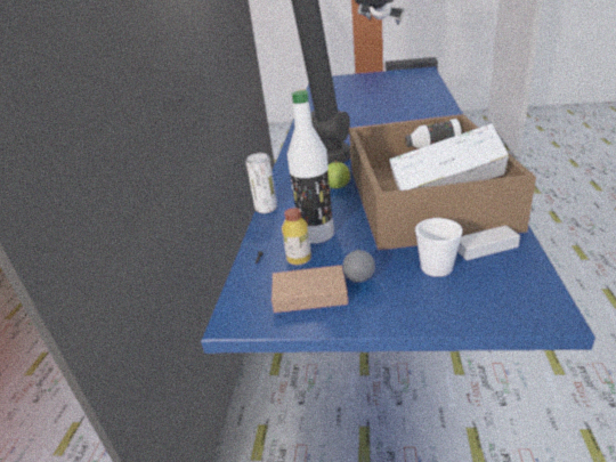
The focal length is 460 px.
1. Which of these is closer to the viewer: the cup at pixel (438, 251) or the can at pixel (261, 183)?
the cup
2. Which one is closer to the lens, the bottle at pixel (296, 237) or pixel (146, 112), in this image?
the bottle at pixel (296, 237)
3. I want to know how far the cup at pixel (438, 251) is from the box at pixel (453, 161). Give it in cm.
19.5 cm
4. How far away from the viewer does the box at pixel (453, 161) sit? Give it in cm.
86.5 cm
